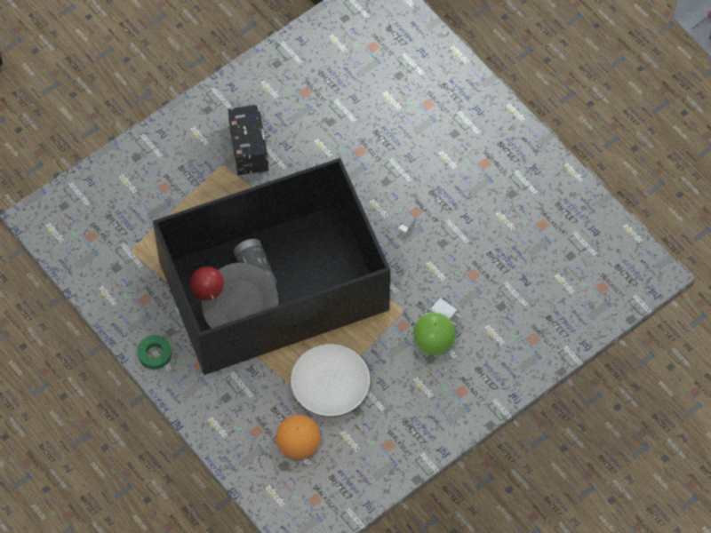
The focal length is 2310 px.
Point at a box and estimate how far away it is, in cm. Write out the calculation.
Position in the image: (248, 139)
Opposite edges: (243, 107), (253, 172)
Apparent size = √((253 - 243)² + (172 - 107)²) = 66 px
Physical size ≈ 13.3 cm
Distance = focal length · physical size / apparent size = 2310 · 13.3 / 66 = 465.5 cm
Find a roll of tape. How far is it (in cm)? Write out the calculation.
Position in the image: (154, 343)
Opposite edges: (137, 352), (171, 352)
Apparent size = 171 - 137 = 34 px
Physical size ≈ 6.4 cm
Distance = focal length · physical size / apparent size = 2310 · 6.4 / 34 = 434.8 cm
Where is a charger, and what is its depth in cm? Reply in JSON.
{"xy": [444, 309], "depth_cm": 443.4}
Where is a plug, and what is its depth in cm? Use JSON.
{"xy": [407, 223], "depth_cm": 452.5}
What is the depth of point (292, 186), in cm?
442.7
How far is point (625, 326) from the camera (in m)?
4.44
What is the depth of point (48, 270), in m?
4.49
